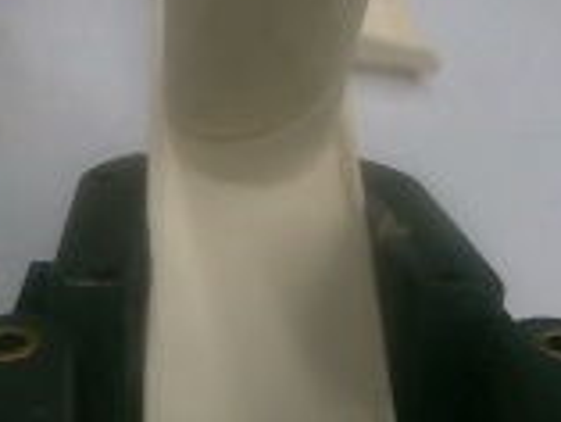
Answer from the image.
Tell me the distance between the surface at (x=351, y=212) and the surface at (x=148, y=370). 3.2 centimeters
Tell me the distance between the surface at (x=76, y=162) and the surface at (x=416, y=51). 13.5 centimeters
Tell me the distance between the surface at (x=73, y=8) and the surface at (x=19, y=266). 9.8 centimeters
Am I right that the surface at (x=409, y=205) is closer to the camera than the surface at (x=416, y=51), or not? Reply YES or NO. YES
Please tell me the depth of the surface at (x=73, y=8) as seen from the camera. 24.9 centimeters
